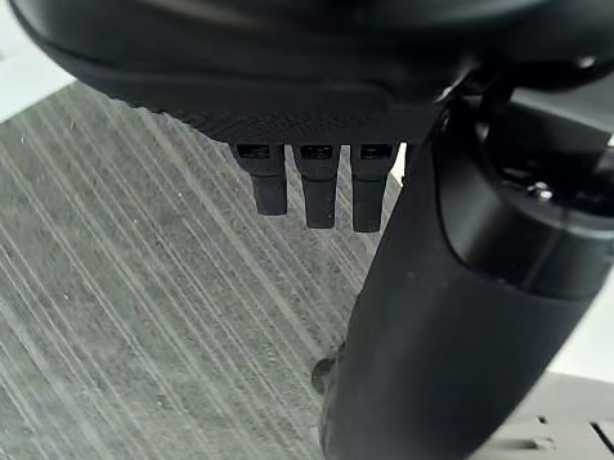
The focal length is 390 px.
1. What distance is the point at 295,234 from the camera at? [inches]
23 in
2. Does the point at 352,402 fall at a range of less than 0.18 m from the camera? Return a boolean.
true
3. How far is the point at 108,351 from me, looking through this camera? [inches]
22 in
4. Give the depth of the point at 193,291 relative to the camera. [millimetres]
574 mm
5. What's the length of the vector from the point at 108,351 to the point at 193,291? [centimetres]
13 cm
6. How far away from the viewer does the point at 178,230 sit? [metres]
0.58 m
